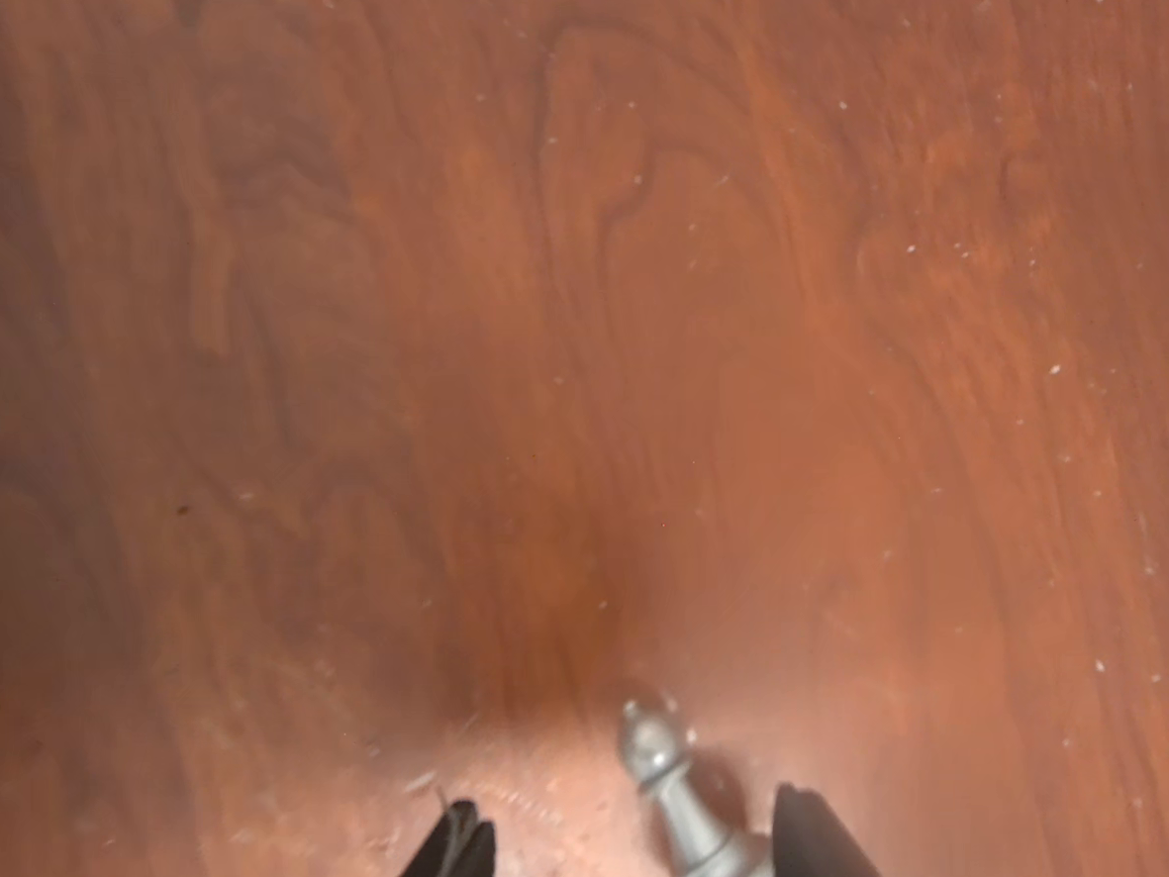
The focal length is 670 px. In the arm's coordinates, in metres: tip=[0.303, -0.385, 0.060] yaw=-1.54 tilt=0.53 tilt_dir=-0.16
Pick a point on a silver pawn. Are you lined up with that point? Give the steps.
Silver pawn: pixel (696, 842)
Going straight down, the gripper lands at: (618, 698)
Gap right in the image ≈ 0.016 m
Gap up in the image ≈ -0.027 m
Image right, in the arm's axes = (cos(yaw), sin(yaw)) = (cos(-1.54), sin(-1.54)) = (0.031, -1.000)
Image up, in the arm's axes = (-sin(yaw), cos(yaw)) = (1.000, 0.031)
Move = gap right × image right + gap up × image up = 0.016 × (0.031, -1.000) + (-0.027) × (1.000, 0.031) = (-0.027, -0.017) m
Goal = tip + move = (0.303, -0.385) + (-0.027, -0.017) = (0.276, -0.402) m
Distance to move = √((-0.027)² + (-0.017)²) = 0.032 m
Lined up (within 0.02 m)? 0.032 ≥ 0.02, so no
